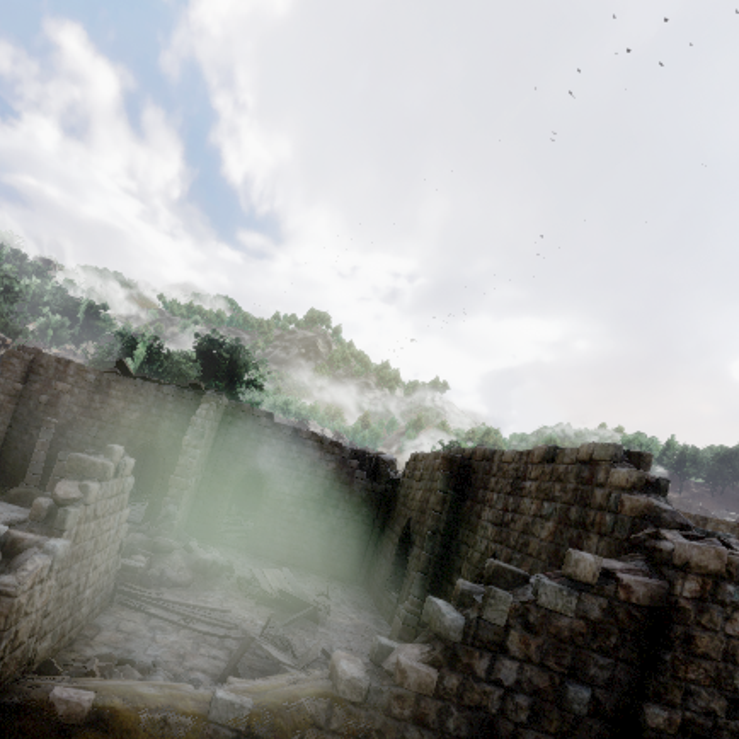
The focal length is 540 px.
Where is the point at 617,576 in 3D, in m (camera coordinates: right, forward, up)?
(3.44, 7.88, -2.95)

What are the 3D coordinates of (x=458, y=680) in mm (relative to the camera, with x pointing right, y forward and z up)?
(1216, 7304, -4303)

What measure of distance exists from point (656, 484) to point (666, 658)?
10.8 ft

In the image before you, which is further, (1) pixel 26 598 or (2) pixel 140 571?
(2) pixel 140 571

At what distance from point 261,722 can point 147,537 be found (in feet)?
45.1

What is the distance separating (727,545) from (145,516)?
76.9 feet

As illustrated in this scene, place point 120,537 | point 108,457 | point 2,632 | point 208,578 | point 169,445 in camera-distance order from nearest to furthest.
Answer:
point 2,632
point 108,457
point 120,537
point 208,578
point 169,445

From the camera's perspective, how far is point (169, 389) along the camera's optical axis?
85.4ft

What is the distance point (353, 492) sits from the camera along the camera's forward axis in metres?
26.8

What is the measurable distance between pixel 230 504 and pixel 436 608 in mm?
29555

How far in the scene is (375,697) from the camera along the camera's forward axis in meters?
7.09

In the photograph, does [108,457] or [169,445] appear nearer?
[108,457]

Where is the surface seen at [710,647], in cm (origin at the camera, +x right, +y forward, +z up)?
(454, 757, -378)

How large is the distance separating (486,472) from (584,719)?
28.6 ft

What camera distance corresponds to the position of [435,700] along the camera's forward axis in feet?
23.7

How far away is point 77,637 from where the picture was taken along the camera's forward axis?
1062 centimetres

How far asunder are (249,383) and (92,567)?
44.9 metres

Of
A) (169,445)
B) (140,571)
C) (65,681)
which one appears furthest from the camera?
(169,445)

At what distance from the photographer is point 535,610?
7.61 metres

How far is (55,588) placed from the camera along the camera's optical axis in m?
8.62

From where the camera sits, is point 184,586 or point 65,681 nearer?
point 65,681

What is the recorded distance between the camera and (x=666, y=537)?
8253mm

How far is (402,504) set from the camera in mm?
23677
